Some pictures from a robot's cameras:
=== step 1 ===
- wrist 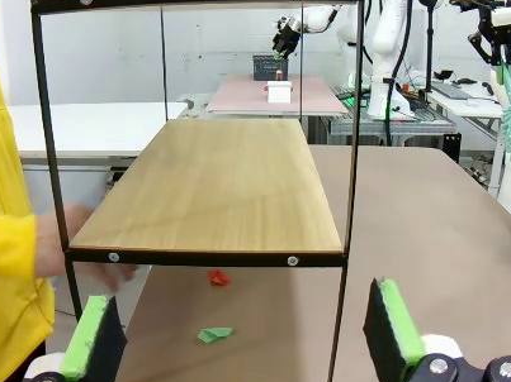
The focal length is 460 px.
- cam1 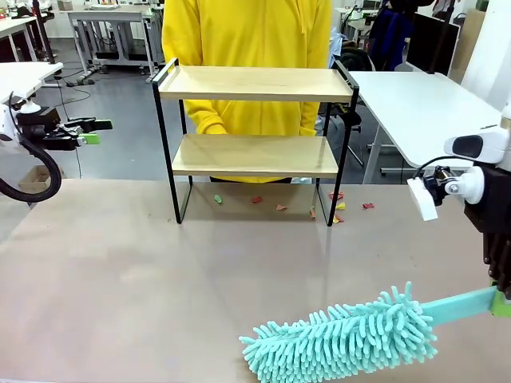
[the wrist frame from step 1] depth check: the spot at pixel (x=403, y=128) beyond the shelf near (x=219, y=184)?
Yes.
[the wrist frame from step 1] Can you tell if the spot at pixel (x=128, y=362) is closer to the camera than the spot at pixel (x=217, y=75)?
Yes.
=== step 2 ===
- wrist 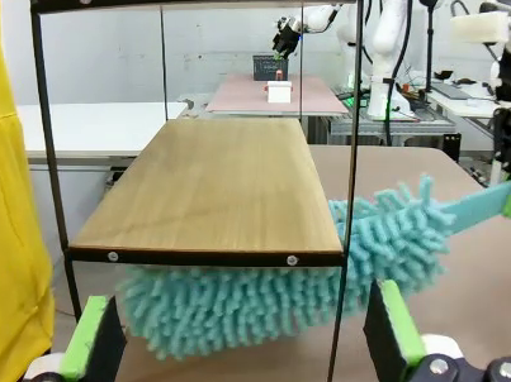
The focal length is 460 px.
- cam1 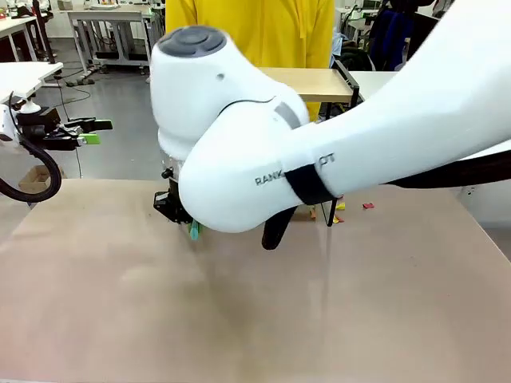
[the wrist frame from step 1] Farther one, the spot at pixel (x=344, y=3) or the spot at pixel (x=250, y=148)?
The spot at pixel (x=250, y=148).
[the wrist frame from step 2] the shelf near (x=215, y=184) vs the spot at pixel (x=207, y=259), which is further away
The shelf near (x=215, y=184).
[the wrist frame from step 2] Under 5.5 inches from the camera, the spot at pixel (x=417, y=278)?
No.
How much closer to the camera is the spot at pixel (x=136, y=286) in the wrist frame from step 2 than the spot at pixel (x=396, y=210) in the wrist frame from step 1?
16.2 inches.
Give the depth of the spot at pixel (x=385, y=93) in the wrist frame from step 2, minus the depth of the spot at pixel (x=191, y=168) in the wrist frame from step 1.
58.2 inches.
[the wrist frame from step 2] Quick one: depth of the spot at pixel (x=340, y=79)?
About 123.0 inches.
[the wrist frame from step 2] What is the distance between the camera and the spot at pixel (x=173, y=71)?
About 133.7 inches.
